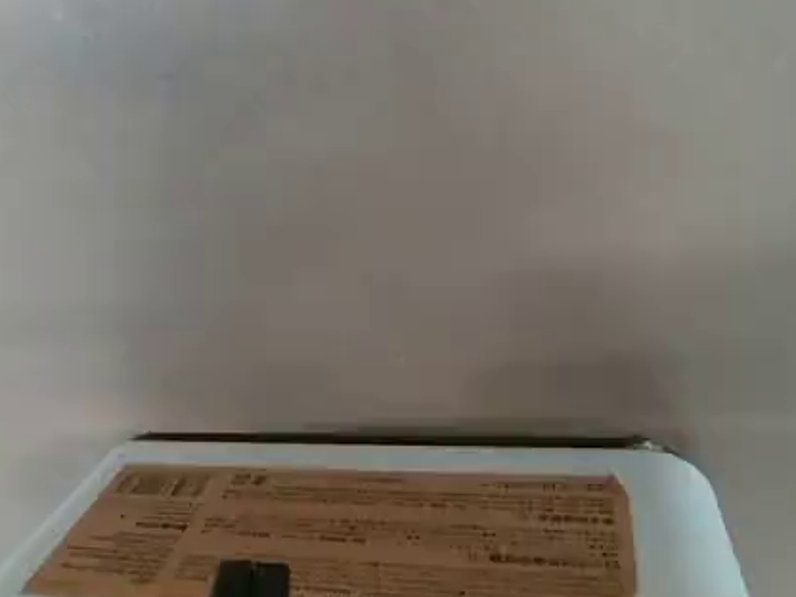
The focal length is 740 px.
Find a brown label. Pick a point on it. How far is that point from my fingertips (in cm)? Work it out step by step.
Where the fingertips would meet: pixel (258, 593), depth ≈ 15.6 cm
Brown label: pixel (473, 559), depth ≈ 18.0 cm
Forward = object depth - fingertip depth = 18.0 - 15.6 = 2.4 cm
Right of the fingertips ≈ 5.1 cm
Down from the fingertips ≈ 0.0 cm
Distance = √(forward² + right² + down²) = √(2.4² + 5.1² + 0.0²) = 5.6 cm
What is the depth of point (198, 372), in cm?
25.1
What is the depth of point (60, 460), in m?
0.29
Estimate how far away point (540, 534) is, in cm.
18.5
